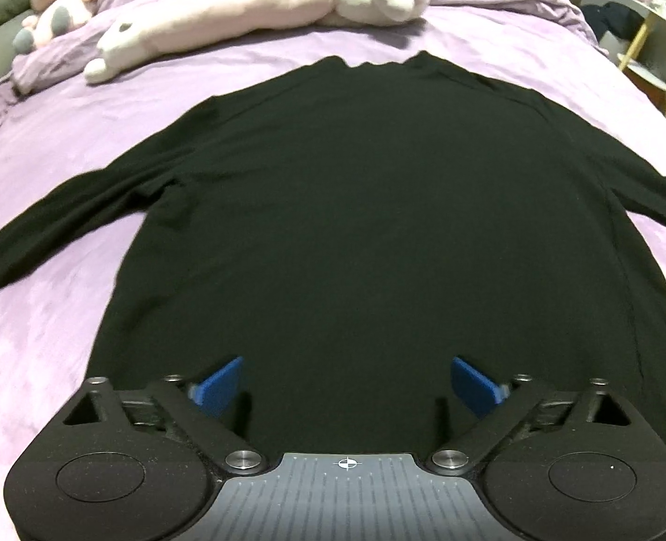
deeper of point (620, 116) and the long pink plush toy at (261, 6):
the long pink plush toy at (261, 6)
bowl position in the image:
bowl not found
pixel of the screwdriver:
not in frame
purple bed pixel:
(64, 329)
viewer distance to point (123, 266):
216 millimetres
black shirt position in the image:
(369, 225)
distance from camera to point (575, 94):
364 millimetres
